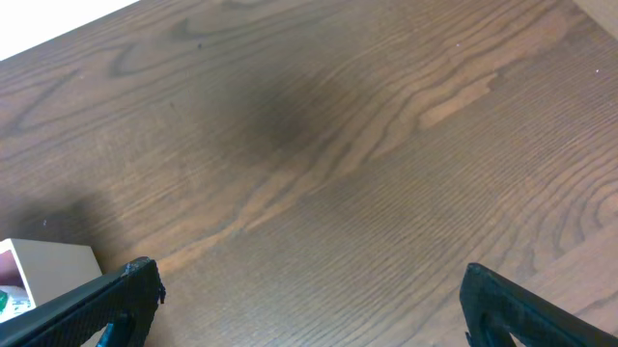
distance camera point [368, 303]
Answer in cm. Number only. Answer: 30.0
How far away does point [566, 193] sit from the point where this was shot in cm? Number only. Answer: 32.9
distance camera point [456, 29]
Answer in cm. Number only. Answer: 39.7
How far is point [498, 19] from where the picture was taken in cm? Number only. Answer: 40.0
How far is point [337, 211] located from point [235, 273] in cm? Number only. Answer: 12.0
